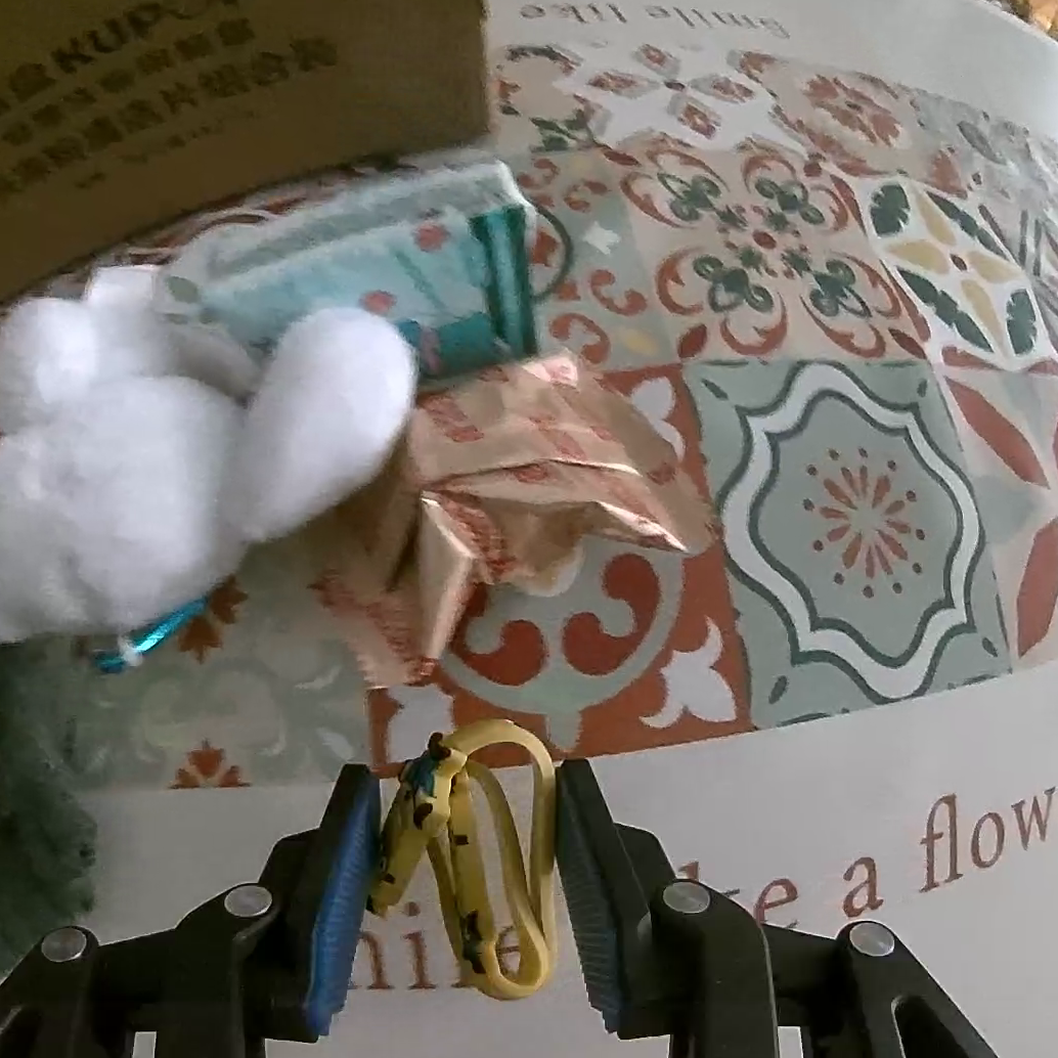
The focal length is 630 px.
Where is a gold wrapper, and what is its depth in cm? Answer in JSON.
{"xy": [513, 465], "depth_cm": 12.4}
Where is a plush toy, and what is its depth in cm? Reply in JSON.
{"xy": [148, 450], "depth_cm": 11.6}
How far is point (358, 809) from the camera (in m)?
0.100
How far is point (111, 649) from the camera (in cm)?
13.3
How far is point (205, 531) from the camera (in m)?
0.126
